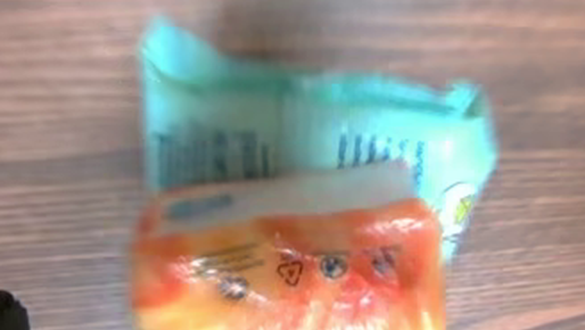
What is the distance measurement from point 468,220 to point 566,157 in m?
0.049

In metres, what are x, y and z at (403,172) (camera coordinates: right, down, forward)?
(0.022, 0.001, 0.114)

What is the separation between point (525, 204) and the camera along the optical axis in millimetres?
240

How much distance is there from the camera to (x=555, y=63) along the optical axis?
225 mm

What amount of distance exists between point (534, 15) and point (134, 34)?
0.506 feet

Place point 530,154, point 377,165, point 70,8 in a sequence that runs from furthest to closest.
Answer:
point 530,154
point 70,8
point 377,165

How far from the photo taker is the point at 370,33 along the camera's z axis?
0.219 metres

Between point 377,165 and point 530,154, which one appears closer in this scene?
point 377,165

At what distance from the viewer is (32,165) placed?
0.749 feet

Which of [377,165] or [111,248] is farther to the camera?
[111,248]

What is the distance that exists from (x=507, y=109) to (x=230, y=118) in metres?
0.152

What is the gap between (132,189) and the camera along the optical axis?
9.15 inches

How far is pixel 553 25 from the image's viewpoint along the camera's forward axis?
0.220m

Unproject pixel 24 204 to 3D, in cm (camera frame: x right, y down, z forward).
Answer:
(-10.3, 1.5, 23.2)

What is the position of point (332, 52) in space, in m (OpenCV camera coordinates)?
(0.016, -0.043, 0.221)

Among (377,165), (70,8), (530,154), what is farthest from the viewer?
(530,154)

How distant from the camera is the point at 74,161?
0.750ft

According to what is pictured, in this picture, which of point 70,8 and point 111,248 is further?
point 111,248

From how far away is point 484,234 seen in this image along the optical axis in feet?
0.798

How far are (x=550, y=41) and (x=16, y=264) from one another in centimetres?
23.0

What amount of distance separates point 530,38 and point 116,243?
0.184m

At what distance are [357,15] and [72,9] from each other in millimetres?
105

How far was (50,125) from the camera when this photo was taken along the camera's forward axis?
0.225 m
